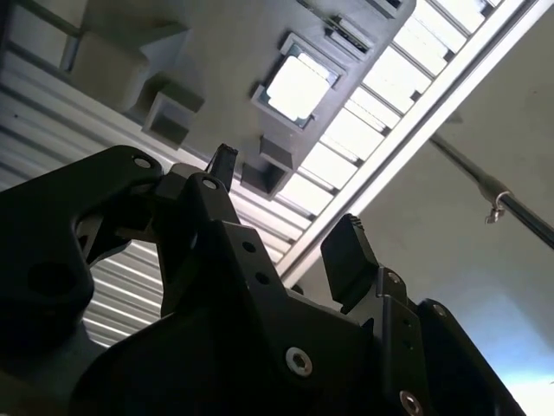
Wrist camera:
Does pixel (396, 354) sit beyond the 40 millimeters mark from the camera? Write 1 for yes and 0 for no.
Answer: 1
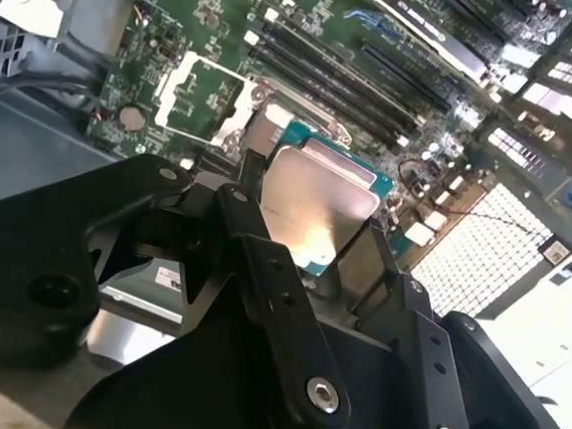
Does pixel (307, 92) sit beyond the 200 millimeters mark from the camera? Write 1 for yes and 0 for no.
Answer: 1
